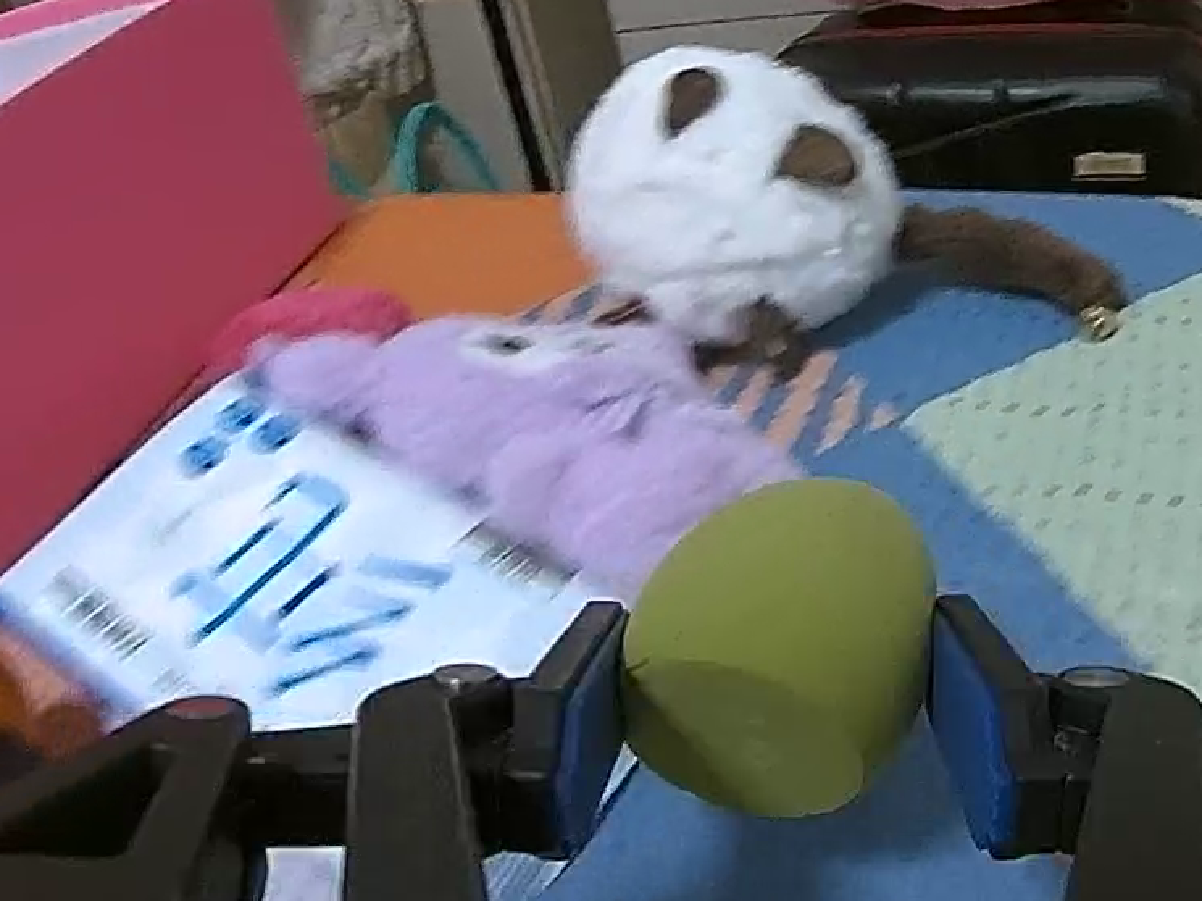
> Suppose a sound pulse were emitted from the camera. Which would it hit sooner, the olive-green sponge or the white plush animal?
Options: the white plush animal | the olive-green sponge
the olive-green sponge
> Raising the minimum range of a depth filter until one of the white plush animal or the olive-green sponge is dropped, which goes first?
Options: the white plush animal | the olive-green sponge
the olive-green sponge
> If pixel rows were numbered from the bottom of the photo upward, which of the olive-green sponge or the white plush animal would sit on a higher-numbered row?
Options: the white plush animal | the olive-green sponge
the white plush animal
